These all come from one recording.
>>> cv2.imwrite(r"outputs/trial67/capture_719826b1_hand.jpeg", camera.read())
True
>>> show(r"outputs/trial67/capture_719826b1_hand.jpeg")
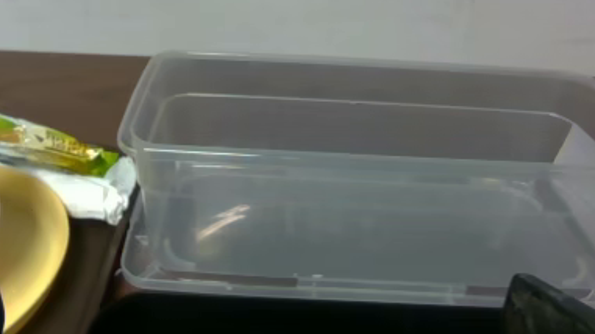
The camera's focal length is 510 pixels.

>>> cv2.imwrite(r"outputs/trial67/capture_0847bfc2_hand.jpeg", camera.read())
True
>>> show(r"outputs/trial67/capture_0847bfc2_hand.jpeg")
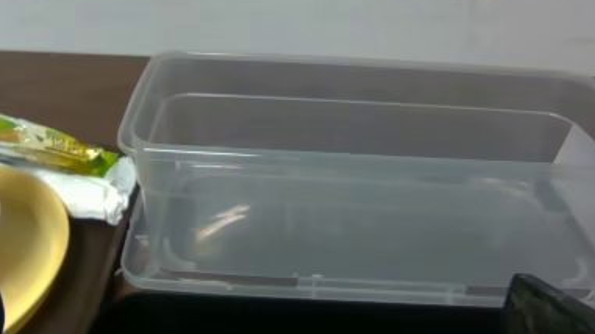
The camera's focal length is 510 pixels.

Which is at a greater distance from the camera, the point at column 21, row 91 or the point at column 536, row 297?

the point at column 21, row 91

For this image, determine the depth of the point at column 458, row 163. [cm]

27.6 cm

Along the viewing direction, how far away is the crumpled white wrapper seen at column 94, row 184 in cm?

33.4 cm

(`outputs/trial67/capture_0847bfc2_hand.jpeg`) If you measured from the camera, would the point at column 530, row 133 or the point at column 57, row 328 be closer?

the point at column 57, row 328

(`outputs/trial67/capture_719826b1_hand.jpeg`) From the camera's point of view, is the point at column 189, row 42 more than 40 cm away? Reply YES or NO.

YES

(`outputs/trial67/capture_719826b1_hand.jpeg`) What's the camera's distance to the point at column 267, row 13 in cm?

57.4 cm

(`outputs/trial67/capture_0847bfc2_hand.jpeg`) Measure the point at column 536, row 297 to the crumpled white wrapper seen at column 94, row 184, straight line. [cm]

30.3 cm

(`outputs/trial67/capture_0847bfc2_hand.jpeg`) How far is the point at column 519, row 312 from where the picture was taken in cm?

9.2 cm

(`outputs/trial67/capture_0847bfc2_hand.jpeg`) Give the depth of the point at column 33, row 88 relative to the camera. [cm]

49.9 cm

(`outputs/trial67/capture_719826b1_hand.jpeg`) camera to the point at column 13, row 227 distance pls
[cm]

31.4 cm

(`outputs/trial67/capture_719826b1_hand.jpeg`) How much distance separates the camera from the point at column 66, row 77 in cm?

52.6 cm

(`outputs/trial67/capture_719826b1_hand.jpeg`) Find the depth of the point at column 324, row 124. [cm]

38.3 cm

